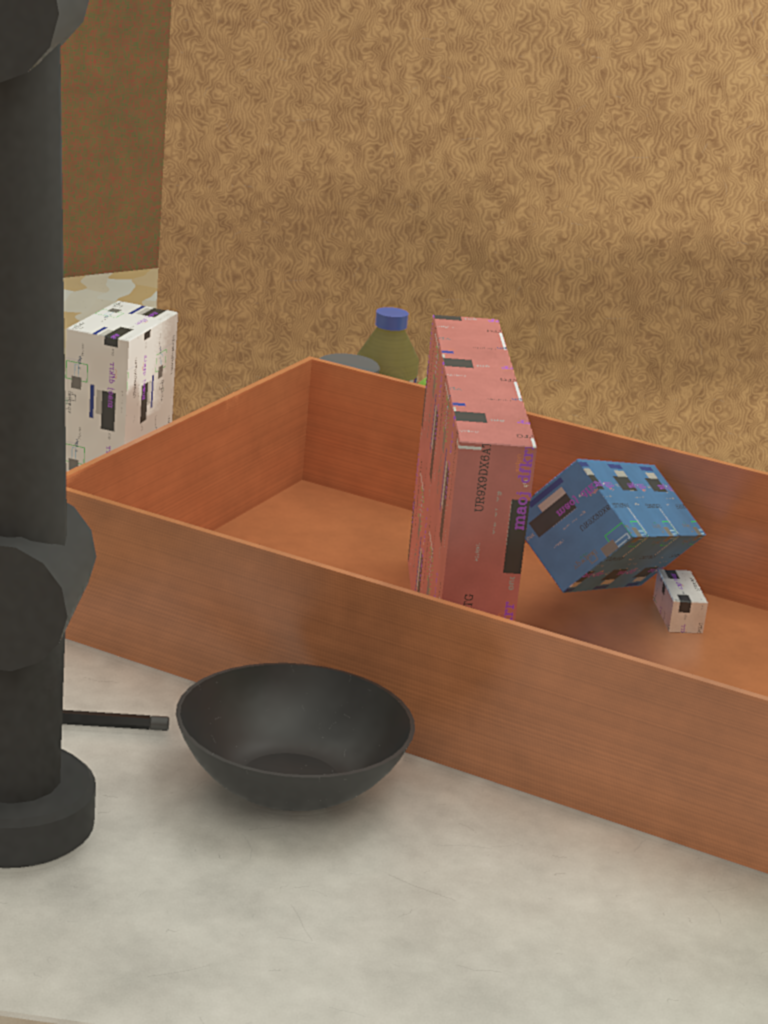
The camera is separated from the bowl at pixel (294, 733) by 1.43 m.
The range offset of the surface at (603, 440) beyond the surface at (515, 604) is 0.30 m.
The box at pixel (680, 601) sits 1.65 m from the camera.
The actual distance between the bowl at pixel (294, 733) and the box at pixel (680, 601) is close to 0.38 m.
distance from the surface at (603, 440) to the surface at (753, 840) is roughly 0.49 m
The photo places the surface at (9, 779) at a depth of 1.26 m.
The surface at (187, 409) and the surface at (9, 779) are 1.01 m apart.
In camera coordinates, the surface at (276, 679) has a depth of 1.44 m.
